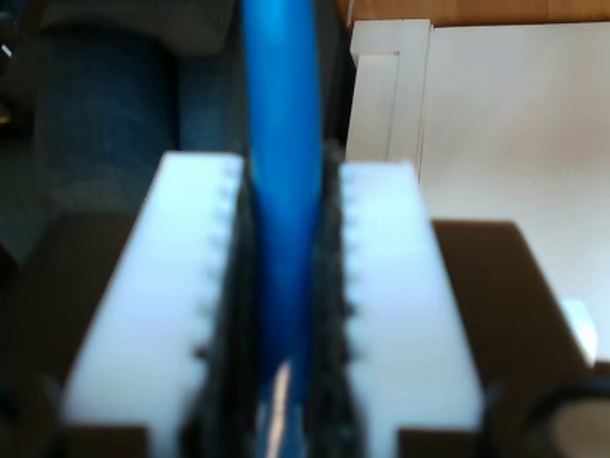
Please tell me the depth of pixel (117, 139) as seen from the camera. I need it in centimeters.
118.0 cm.

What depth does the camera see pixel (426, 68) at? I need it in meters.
2.144 m.

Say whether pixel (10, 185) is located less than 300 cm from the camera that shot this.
Yes.

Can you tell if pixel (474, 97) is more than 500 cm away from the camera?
No.

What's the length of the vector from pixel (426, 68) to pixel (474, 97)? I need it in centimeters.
15.0 cm.

